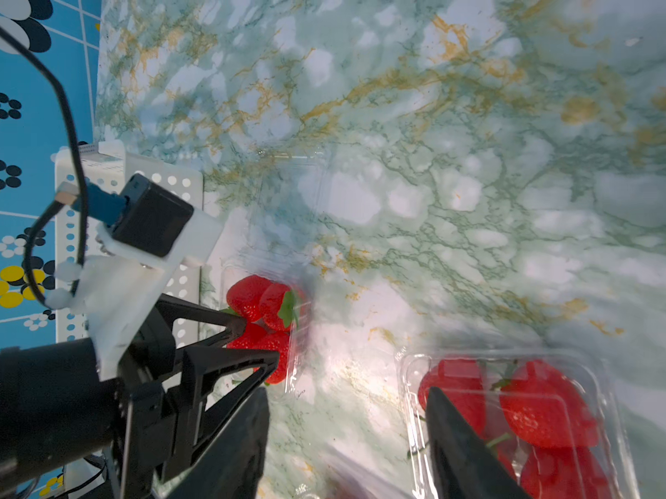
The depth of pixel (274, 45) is 26.4 centimetres.
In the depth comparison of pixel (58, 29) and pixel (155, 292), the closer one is pixel (155, 292).
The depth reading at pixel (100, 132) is 49.7 centimetres.
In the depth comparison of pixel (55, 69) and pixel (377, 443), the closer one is pixel (377, 443).
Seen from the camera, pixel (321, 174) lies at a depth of 24.0 centimetres.
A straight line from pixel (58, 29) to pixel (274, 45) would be 50.1 centimetres long.
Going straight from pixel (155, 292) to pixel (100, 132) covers 51.7 centimetres.
